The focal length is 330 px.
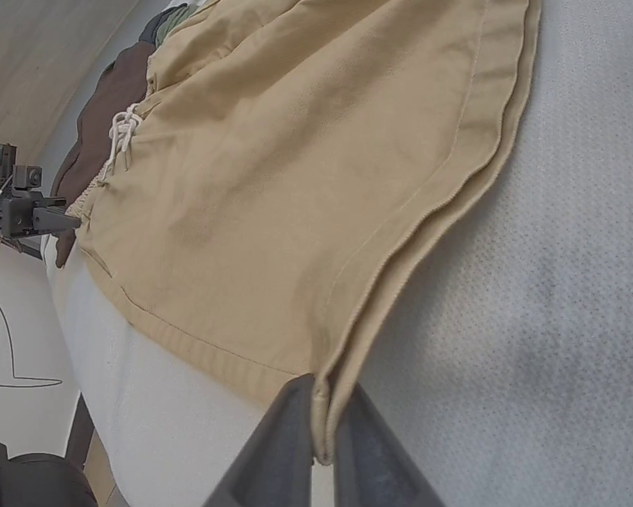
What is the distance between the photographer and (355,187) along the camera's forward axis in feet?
0.443

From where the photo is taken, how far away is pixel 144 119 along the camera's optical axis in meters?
0.358

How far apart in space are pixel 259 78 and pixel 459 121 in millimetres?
159

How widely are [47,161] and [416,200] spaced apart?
1082 mm

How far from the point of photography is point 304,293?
0.442 ft

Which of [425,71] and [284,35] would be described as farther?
[284,35]

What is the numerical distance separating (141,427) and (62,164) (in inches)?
22.97

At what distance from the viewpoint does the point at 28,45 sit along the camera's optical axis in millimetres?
651

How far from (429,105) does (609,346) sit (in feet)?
0.352

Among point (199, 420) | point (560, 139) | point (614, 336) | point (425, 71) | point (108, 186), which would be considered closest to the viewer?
point (614, 336)

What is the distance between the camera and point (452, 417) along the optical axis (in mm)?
87

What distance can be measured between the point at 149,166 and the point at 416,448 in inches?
12.83

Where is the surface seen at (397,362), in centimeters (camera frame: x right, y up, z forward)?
(2.5, -3.5, 10.3)

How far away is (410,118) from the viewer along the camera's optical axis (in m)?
0.130

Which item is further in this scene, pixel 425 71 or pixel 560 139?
pixel 425 71

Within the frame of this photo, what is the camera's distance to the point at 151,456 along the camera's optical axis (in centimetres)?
16.9

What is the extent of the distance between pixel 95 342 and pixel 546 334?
331 millimetres

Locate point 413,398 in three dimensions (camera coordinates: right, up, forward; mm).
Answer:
(29, -44, 96)

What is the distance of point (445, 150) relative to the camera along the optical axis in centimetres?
11.3

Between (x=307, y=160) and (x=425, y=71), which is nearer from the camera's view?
(x=425, y=71)

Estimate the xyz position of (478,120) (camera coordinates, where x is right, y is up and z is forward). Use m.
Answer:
(0.058, 0.046, 0.106)

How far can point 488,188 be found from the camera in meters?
0.097

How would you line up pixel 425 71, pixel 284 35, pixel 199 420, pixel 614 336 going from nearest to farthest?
pixel 614 336
pixel 425 71
pixel 199 420
pixel 284 35
